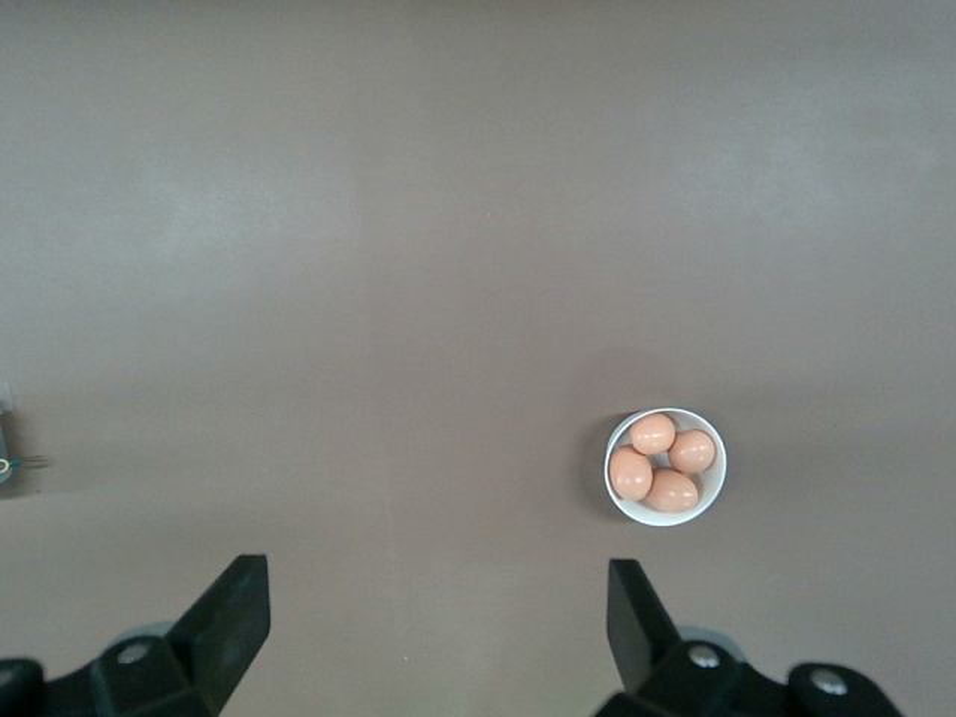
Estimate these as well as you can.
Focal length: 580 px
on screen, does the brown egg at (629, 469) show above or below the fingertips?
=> Above.
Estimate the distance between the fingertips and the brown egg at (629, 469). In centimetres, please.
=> About 42.5 cm.
